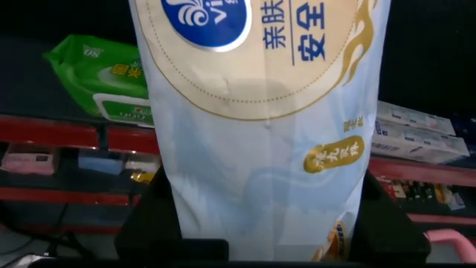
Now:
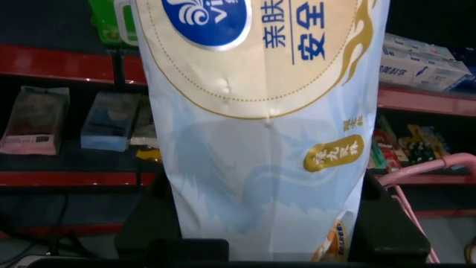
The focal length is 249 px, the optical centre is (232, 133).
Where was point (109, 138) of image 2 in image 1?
[105, 160]
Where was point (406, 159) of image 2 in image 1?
[403, 196]
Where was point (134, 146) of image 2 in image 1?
[128, 170]
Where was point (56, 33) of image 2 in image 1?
[43, 100]
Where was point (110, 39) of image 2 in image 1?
[94, 114]
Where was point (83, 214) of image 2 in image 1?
[83, 215]
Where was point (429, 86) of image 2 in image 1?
[424, 159]
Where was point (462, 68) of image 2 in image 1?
[459, 149]
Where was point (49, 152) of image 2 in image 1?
[48, 171]
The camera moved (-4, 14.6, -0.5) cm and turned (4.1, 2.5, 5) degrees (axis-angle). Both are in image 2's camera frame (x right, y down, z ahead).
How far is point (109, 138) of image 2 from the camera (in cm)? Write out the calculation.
Match in image 1: (105, 160)
Lens distortion: small
With the camera's turn undone = (105, 160) rotated by (-4.1, -2.5, -5) degrees = (93, 191)
Shift in y = 191 − 138 = 53 px
Pixels from centre = 191 − 133 = 58 px
Depth = (focal length × move down − pixels from centre × move ahead) ÷ shift = (249 × 14.6 − 58 × (-0.5)) ÷ 53 = (3635.4 − (-29)) ÷ 53 = 3664.4 ÷ 53 = 69.1 cm
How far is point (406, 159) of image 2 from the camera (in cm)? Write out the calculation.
Match in image 1: (403, 196)
Lens distortion: small
With the camera's turn undone = (403, 196) rotated by (-4.1, -2.5, -5) degrees = (396, 199)
Shift in y = 199 − 159 = 40 px
Pixels from centre = 199 − 133 = 66 px
Depth = (focal length × move down − pixels from centre × move ahead) ÷ shift = (249 × 14.6 − 66 × (-0.5)) ÷ 40 = (3635.4 − (-33)) ÷ 40 = 3668.4 ÷ 40 = 91.7 cm
